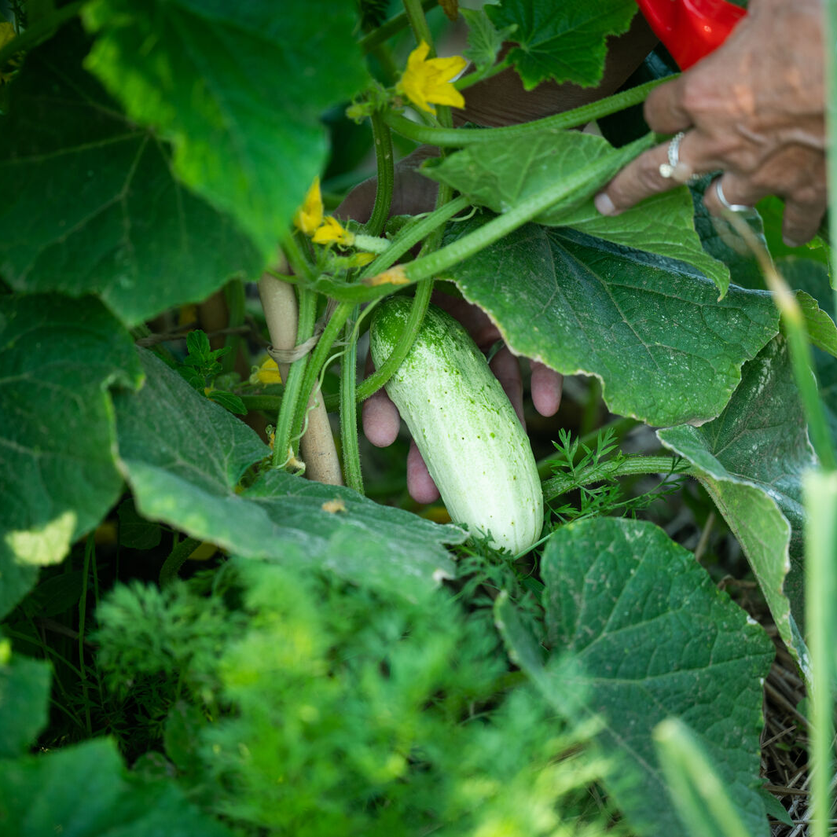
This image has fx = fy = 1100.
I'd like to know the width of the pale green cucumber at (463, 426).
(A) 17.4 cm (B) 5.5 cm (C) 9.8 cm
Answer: (B)
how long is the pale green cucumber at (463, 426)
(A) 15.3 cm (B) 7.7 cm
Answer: (A)
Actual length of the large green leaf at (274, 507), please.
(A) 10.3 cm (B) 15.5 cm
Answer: (B)
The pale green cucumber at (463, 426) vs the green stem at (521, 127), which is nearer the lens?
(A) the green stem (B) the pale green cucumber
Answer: (A)
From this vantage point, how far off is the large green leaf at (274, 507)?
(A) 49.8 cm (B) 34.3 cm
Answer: (A)
